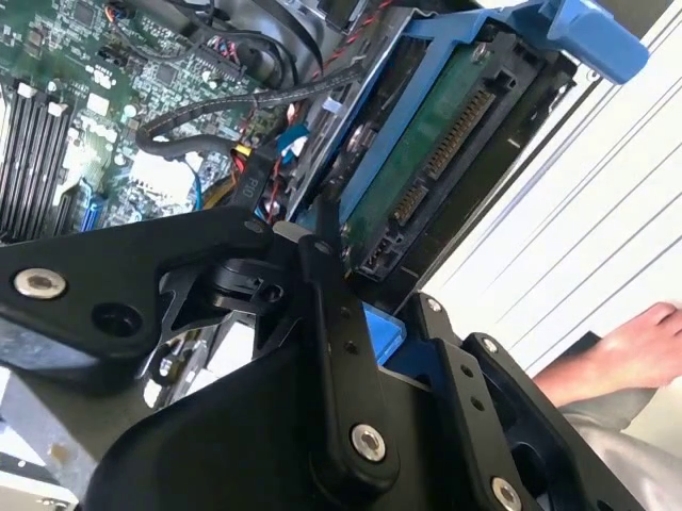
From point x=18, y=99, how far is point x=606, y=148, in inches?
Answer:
~17.8 in
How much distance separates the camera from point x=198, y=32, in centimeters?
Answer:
~28.6 cm
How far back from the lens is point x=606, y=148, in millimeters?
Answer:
~339 mm
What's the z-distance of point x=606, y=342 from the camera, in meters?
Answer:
~0.581 m
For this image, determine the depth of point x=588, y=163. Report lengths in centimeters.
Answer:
~34.6 cm
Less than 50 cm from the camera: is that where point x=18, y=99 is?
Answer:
yes
